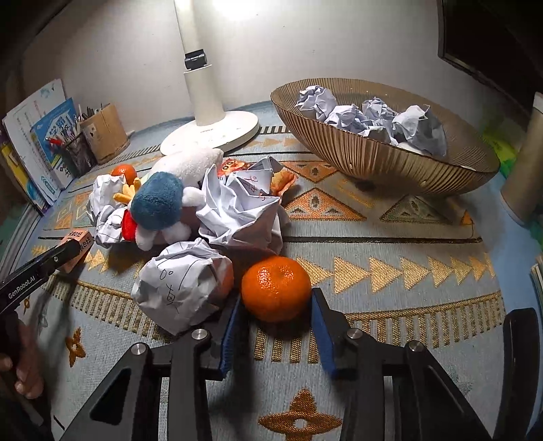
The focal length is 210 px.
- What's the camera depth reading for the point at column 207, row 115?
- around 27.7 cm
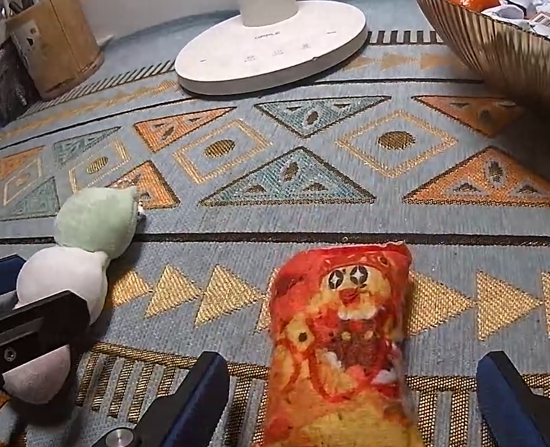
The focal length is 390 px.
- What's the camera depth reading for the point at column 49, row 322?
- around 12.5 cm
